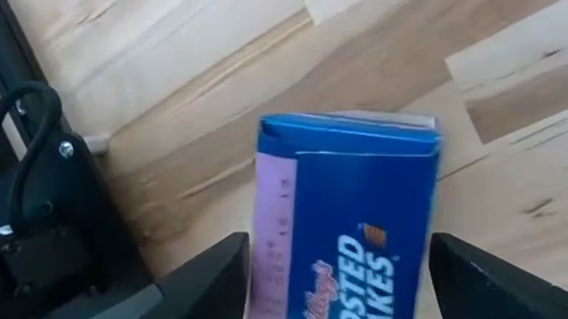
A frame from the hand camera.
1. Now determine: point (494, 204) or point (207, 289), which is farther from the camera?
point (494, 204)
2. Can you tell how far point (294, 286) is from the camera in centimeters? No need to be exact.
about 10 cm
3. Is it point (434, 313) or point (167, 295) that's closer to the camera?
point (167, 295)
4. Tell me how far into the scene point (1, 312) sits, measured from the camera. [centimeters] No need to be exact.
about 20 cm
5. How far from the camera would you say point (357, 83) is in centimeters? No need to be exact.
about 21 cm
